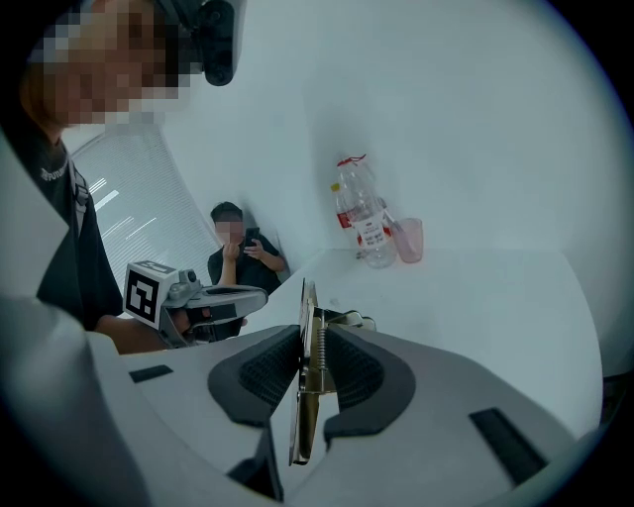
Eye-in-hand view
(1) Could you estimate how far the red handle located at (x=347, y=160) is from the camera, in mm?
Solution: 303mm
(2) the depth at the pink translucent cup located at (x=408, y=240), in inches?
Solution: 13.0in
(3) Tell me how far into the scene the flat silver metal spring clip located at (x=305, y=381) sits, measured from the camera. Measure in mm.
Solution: 79mm
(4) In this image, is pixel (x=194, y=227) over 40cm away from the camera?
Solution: yes
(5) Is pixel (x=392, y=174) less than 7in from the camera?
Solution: no
